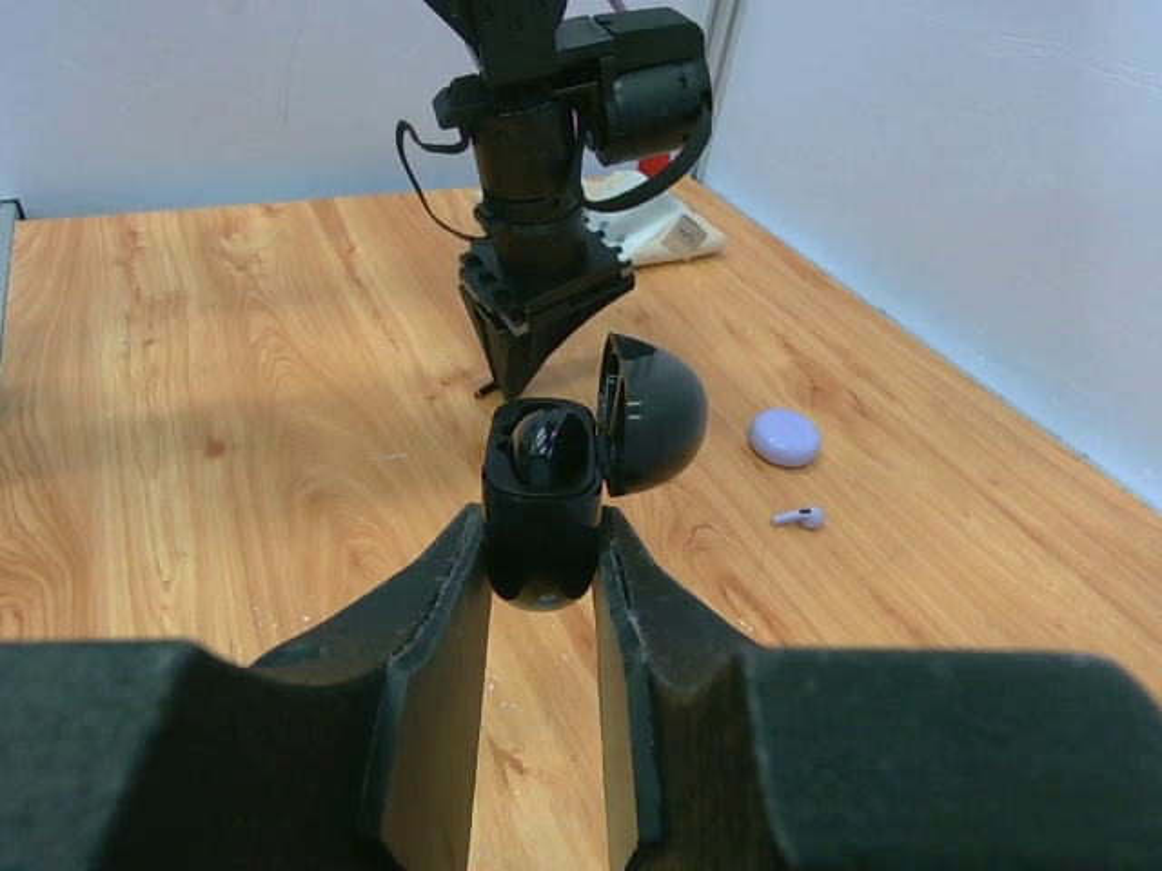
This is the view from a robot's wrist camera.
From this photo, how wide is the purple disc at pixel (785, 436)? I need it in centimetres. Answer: 4.8 cm.
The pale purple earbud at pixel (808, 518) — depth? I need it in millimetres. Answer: 444 mm.
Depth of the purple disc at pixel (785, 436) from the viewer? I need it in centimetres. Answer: 48.6 cm.
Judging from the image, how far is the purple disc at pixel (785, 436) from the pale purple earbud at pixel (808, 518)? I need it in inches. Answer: 2.6 in.
